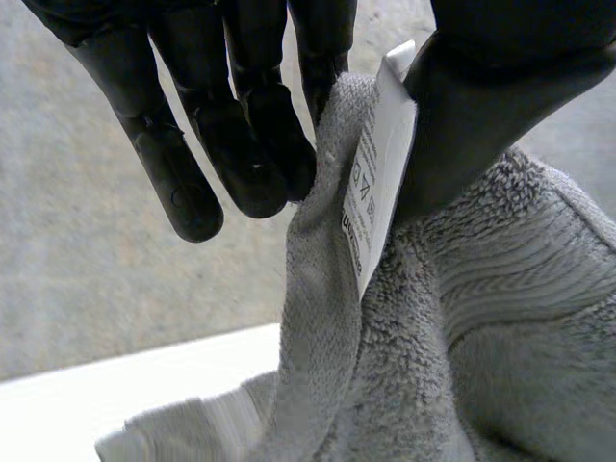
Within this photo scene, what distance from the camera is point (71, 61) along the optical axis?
52.5 cm

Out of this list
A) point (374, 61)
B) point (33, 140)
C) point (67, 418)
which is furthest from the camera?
point (374, 61)

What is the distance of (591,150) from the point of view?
3.428 feet

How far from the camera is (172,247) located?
580mm

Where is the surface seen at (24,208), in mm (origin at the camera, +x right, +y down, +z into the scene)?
(-378, -34, 497)

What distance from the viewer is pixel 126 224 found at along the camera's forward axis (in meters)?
0.552

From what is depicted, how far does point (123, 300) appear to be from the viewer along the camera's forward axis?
1.800ft

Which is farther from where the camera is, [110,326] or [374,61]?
[374,61]

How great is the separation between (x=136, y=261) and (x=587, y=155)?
1.165 m

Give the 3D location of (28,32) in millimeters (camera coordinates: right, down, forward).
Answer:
(-375, -270, 501)

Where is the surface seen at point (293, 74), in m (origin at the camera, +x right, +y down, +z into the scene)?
(-0.028, -0.286, 0.674)

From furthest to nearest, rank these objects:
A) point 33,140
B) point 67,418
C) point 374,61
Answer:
point 374,61 > point 33,140 > point 67,418

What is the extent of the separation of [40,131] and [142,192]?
14.9 cm

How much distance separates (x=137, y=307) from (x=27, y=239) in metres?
0.168

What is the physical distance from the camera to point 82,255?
52.6cm

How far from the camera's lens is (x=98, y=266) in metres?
0.535

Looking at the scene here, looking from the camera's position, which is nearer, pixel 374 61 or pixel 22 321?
pixel 22 321

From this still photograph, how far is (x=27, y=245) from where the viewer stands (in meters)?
0.498

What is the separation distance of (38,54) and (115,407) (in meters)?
0.469

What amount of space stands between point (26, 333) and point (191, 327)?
213mm

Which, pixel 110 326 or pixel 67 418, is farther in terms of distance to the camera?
pixel 110 326

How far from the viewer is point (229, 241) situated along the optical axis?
2.034ft

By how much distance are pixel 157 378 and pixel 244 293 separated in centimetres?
20.4
